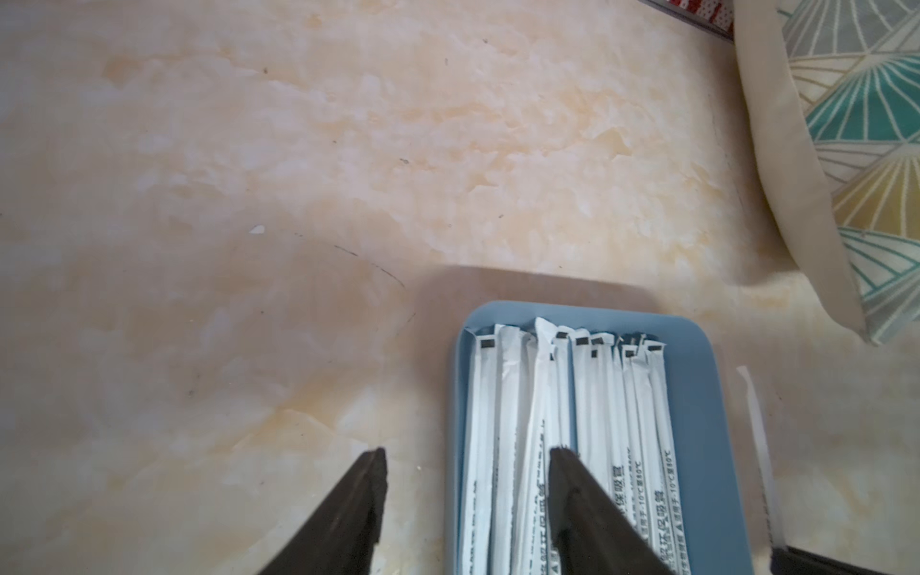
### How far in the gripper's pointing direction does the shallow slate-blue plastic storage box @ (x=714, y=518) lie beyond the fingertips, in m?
Around 0.057 metres.

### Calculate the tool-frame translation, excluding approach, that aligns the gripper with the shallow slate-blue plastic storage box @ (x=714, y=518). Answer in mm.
Right: 159 millimetres, down: 128 millimetres.

